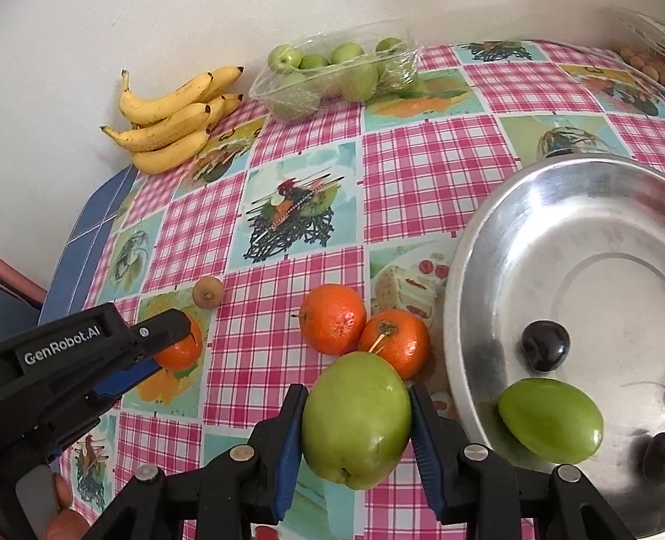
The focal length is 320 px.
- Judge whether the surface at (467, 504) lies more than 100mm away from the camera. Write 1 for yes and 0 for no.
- 0
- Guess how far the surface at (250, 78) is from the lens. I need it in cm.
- 41.1cm
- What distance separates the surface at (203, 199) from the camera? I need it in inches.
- 13.1in
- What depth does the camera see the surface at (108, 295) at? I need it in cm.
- 33.9cm
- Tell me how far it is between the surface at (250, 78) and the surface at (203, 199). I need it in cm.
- 22.4cm
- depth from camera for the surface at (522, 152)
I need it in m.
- 0.211m
